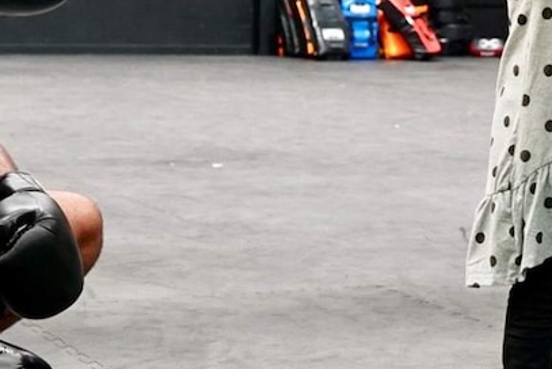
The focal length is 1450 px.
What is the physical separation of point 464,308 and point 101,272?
44.0 inches

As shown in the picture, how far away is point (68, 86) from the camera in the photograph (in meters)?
10.1

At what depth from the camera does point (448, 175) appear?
6.46m

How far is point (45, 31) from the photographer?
13190 millimetres

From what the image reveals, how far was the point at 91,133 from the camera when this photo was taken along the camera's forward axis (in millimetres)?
7588

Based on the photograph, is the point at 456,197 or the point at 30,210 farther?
the point at 456,197

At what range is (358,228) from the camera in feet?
17.0

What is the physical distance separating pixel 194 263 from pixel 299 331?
87 cm

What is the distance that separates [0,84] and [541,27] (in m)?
7.81

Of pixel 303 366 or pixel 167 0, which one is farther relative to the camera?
pixel 167 0

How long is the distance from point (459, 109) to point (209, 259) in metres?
4.93

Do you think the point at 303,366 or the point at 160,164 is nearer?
the point at 303,366

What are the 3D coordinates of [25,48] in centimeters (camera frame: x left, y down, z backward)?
(228, -124, -1310)

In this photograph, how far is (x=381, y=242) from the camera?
195 inches

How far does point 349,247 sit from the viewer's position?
486cm

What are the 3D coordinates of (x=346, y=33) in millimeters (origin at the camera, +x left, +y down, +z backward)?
(-656, -1408, -13508)

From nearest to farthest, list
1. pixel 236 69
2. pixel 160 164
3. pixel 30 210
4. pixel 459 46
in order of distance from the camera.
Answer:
1. pixel 30 210
2. pixel 160 164
3. pixel 236 69
4. pixel 459 46

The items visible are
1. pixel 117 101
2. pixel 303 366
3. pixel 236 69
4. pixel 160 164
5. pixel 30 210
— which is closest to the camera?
pixel 30 210

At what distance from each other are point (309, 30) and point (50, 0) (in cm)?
827

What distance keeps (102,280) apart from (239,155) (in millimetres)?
2742

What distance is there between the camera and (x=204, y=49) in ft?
45.6

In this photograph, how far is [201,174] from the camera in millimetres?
6354

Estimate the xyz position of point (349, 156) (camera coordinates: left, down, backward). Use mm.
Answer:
(-353, -135, -7021)
